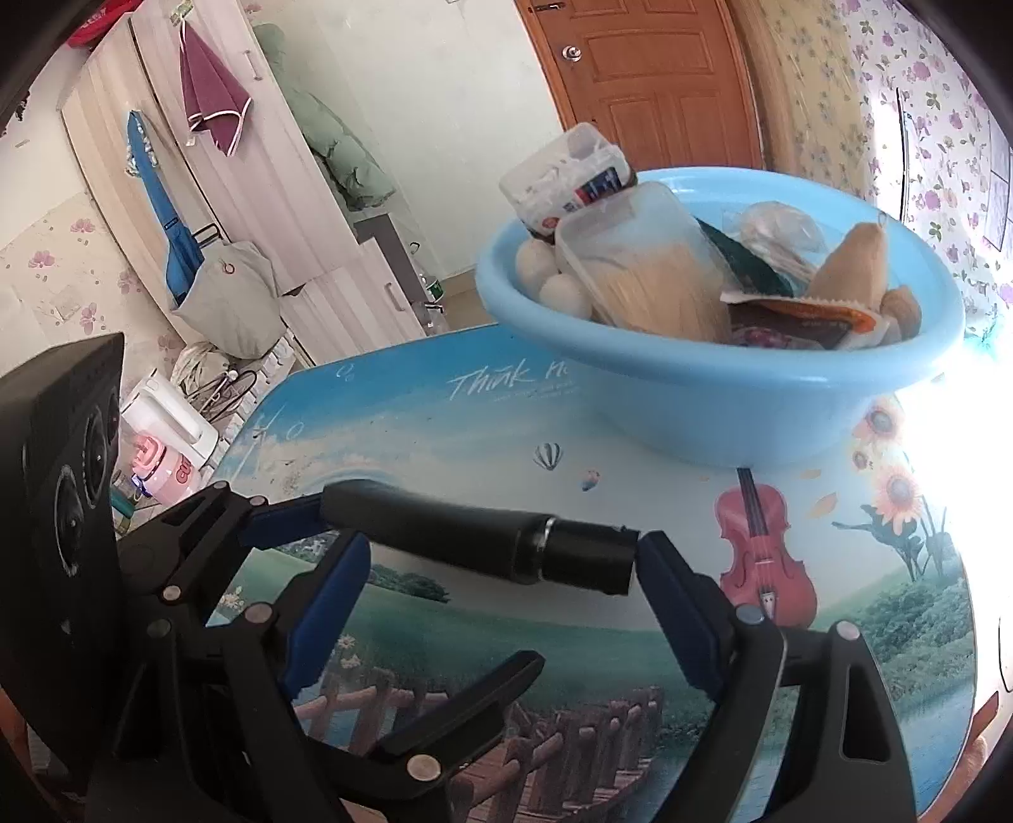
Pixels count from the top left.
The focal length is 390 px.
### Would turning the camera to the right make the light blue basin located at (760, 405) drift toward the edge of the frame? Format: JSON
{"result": "no"}

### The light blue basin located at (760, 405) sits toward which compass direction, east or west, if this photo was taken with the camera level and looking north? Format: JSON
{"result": "east"}

